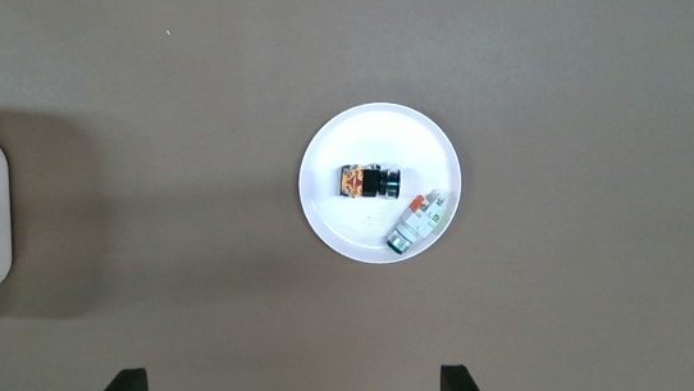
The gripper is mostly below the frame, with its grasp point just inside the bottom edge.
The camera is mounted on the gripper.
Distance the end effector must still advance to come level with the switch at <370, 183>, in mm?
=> 395 mm.
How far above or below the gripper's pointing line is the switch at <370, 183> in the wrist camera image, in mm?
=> Up by 27 mm.
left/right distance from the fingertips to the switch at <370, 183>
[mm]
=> Right by 63 mm.
